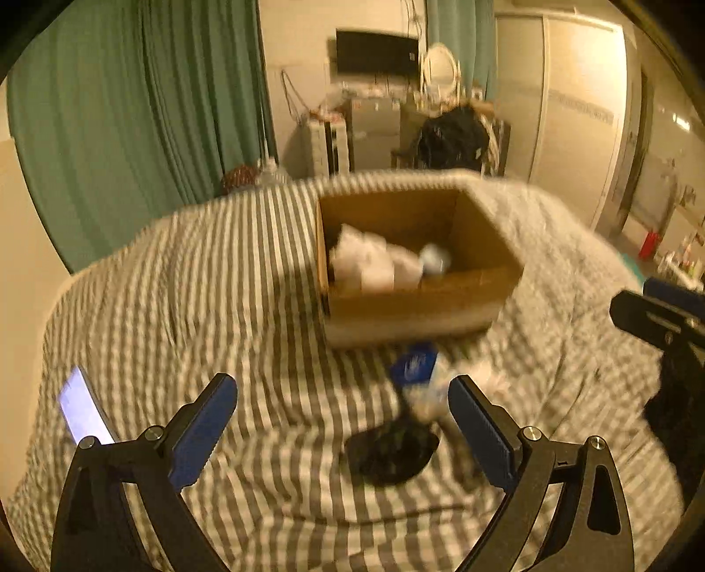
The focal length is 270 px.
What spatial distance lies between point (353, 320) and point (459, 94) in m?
2.731

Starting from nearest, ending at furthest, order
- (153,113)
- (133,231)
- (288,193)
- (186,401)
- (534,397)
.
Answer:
(534,397) → (186,401) → (288,193) → (133,231) → (153,113)

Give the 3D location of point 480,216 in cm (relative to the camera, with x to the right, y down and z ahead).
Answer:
(17.6, -10.7, 30.0)

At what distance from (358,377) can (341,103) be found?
2115 mm

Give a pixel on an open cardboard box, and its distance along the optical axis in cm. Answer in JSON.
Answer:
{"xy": [414, 308], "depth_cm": 22.8}

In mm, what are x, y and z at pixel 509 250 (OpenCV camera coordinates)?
(180, -54, 248)

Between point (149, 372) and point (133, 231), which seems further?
point (133, 231)

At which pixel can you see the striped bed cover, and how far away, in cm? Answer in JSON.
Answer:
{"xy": [211, 286], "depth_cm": 37.7}

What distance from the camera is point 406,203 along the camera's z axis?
1.150ft

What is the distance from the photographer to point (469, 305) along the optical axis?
23.7cm

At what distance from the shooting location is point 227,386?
9.9cm

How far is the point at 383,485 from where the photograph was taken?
0.609 feet

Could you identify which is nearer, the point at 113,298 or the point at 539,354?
the point at 539,354

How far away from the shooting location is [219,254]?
0.416 metres

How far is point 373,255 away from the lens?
321 millimetres

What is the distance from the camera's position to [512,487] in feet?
0.158

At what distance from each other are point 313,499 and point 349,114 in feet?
6.722

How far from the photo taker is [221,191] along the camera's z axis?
2.073 meters

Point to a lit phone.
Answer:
(81, 406)

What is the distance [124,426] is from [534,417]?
461 mm

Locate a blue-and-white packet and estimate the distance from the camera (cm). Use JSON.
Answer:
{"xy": [414, 367], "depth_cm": 25.7}
